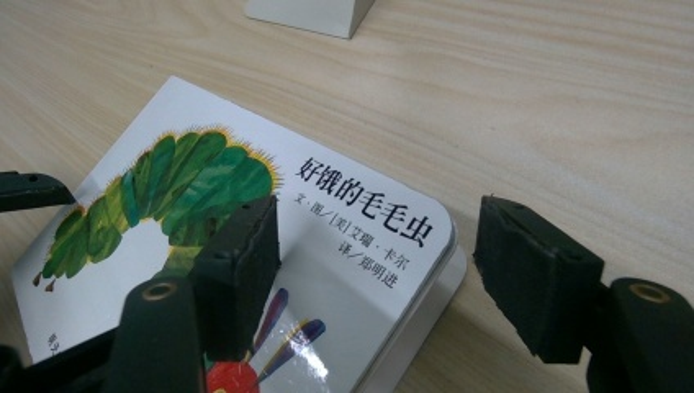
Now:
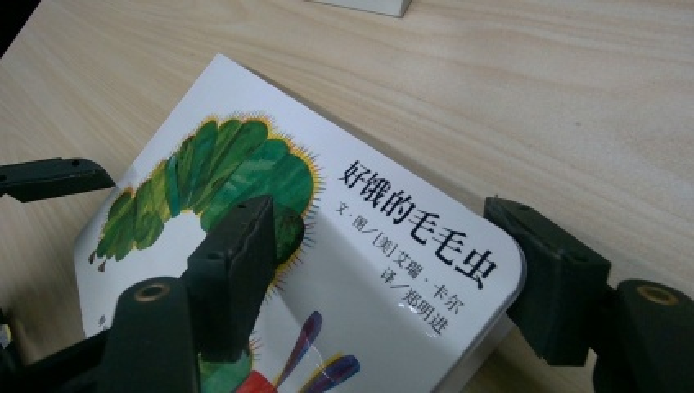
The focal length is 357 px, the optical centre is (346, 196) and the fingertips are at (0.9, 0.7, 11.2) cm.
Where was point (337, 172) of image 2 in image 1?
[294, 169]
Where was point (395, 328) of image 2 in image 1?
[353, 290]
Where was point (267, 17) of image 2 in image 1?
[227, 34]
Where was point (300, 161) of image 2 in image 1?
[259, 163]
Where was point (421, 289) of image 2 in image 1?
[373, 254]
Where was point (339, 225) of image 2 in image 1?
[298, 212]
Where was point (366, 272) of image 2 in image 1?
[325, 248]
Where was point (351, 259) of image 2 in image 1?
[306, 239]
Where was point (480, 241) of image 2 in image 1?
[418, 210]
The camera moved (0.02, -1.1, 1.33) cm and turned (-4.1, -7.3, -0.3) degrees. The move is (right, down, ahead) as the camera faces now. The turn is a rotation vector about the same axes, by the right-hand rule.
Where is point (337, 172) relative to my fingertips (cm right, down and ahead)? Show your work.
Same point in image 1: (294, 169)
Lens distortion: small
Corrected for the turn = (294, 169) rotated by (4.1, 7.3, 0.3) degrees = (340, 143)
Parallax in y = 143 − 172 = -29 px
Pixels from centre = 143 − 196 = -53 px
Depth = (focal length × move down − pixels from centre × move ahead) ÷ parallax = (357 × (-1.1) − (-53) × 1.33) ÷ (-29) = (-392.7 − (-70.49)) ÷ (-29) = -322.21 ÷ (-29) = 11.1 cm
Right of the camera = (x − centre x) × depth ÷ focal length = (337 − 346) × 11.1 ÷ 357 = -0.3 cm
Down from the camera = (y − centre y) × depth ÷ focal length = (172 − 196) × 11.1 ÷ 357 = -0.7 cm
Offset = (right, down, depth) − fingertips = (-0.3, -0.7, 11.1) − (0.9, 0.7, 11.2) = (-1.2, -1.4, -0.1) cm
Would the fingertips close on that exact spot? maybe
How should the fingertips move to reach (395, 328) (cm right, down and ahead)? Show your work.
Same point in image 1: (353, 290)
Lens distortion: small
Corrected for the turn = (353, 290) rotated by (4.1, 7.3, 0.3) degrees = (398, 264)
Parallax in y = 264 − 328 = -64 px
Pixels from centre = 264 − 196 = 68 px
Depth = (focal length × move down − pixels from centre × move ahead) ÷ parallax = (357 × (-1.1) − 68 × 1.33) ÷ (-64) = (-392.7 − 90.44) ÷ (-64) = -483.14 ÷ (-64) = 7.5 cm
Right of the camera = (x − centre x) × depth ÷ focal length = (395 − 346) × 7.5 ÷ 357 = 1.0 cm
Down from the camera = (y − centre y) × depth ÷ focal length = (328 − 196) × 7.5 ÷ 357 = 2.8 cm
Offset = (right, down, depth) − fingertips = (1.0, 2.8, 7.5) − (0.9, 0.7, 11.2) = (0.1, 2.1, -3.7) cm
Would the fingertips close on that exact spot? maybe
